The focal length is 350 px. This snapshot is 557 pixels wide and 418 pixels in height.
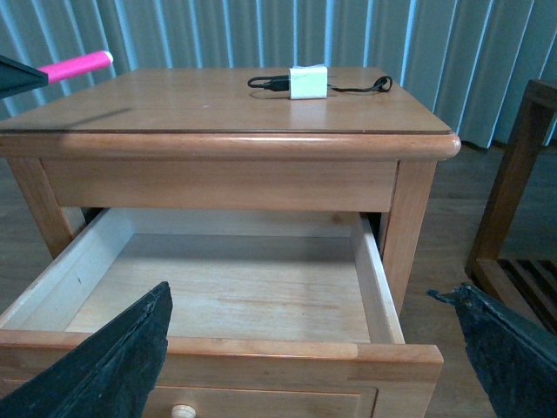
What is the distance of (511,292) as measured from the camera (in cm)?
76.7

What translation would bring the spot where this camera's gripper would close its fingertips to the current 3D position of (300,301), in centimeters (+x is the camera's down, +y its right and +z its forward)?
(8.2, 1.8, 31.0)

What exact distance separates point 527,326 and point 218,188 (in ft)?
1.052

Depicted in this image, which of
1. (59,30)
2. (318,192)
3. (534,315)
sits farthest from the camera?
(59,30)

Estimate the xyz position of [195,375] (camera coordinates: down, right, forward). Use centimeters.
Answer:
(11.6, -6.0, 24.6)

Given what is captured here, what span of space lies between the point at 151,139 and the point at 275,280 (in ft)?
0.735

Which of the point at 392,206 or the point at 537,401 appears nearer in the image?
the point at 537,401

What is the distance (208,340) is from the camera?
0.241 metres

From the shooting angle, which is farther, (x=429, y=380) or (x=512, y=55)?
(x=512, y=55)

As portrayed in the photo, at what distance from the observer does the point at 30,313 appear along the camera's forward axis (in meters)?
0.323

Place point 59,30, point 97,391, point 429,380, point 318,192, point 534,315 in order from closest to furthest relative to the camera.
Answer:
point 97,391
point 429,380
point 318,192
point 534,315
point 59,30

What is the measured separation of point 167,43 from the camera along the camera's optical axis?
4.584ft

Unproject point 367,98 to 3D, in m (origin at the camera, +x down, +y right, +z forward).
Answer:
(-0.148, 0.115, 0.447)

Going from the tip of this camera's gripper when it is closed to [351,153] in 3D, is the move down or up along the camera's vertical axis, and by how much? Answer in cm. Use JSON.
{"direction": "up", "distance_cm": 7.9}

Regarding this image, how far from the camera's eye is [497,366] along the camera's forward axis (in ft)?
0.266

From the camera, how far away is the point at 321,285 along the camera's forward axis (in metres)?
0.434

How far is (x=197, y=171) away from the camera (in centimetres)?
36.0

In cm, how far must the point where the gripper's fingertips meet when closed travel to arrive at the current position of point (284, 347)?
15.3

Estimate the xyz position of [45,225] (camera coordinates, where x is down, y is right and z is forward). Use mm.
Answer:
(14, -283, 417)

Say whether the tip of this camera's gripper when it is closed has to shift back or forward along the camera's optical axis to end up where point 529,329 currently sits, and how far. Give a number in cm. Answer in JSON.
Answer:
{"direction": "back", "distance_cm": 2.4}

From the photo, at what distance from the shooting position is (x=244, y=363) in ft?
0.773

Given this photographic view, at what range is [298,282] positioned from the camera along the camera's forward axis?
43.9 centimetres

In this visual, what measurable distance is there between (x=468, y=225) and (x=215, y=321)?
1.018 m

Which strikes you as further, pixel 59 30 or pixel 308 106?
pixel 59 30

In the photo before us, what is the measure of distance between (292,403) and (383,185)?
8.70 inches

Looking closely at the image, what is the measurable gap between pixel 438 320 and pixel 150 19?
143.6 centimetres

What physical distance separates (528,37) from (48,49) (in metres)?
1.967
